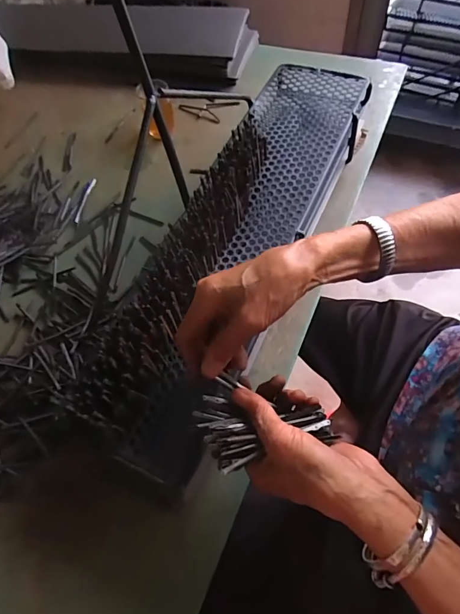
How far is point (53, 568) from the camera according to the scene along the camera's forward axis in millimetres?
388

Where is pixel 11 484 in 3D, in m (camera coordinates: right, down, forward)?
(-0.238, 0.193, 0.424)

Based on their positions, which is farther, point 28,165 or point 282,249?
point 28,165

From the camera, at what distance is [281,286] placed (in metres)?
0.304

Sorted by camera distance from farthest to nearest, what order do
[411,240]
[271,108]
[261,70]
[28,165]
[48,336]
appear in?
[261,70]
[28,165]
[271,108]
[48,336]
[411,240]

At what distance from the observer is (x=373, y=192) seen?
1.355m

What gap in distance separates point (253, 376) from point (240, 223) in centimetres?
18.5

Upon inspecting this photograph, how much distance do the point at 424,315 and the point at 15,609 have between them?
0.578 m

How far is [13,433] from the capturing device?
0.440 meters

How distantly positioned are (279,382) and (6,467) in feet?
1.041

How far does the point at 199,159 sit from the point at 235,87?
0.625 feet

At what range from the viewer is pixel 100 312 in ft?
1.718

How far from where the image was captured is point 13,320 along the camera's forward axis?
540 millimetres

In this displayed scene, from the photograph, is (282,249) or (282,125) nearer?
(282,249)

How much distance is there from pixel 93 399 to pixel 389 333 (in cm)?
40.2

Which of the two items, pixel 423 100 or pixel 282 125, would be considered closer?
pixel 282 125

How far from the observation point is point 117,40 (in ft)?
2.809

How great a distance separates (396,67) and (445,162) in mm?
779

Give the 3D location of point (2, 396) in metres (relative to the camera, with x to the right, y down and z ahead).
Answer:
(-0.276, 0.108, 0.473)

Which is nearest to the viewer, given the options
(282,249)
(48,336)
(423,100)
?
(282,249)

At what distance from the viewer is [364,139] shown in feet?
2.113

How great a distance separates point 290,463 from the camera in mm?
283

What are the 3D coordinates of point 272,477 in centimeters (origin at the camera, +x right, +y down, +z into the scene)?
(3.2, 12.9, 29.6)
